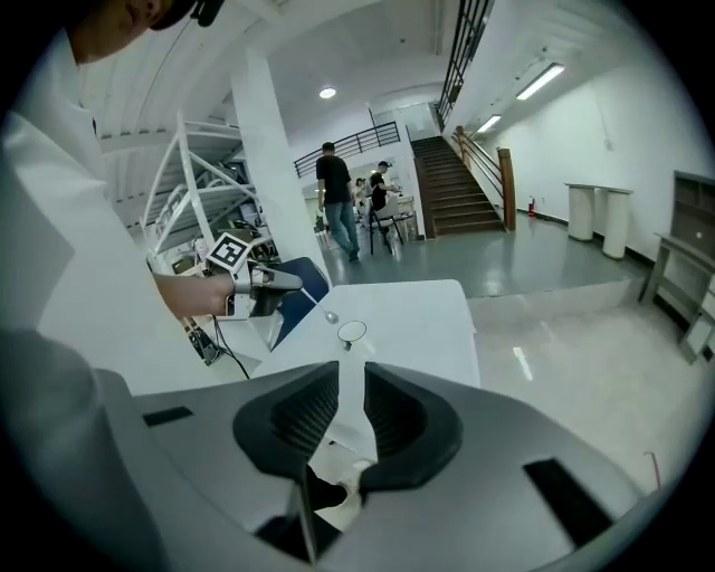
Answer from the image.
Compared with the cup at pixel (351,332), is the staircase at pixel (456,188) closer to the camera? no
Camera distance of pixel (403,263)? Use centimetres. 225.0 cm
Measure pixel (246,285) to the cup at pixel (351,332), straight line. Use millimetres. 286 mm
